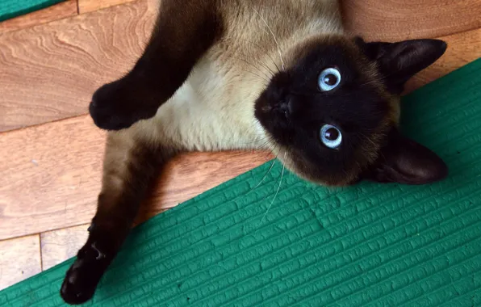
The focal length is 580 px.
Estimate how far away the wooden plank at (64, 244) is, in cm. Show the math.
Edge pixels: (40, 246), (87, 237)
True size ≈ 3.9 cm
Size in pixels = √((87 - 40)² + (246 - 237)²) = 48 px
Depth = focal length × true size / size in pixels = 580 × 3.9 / 48 = 47.1 cm
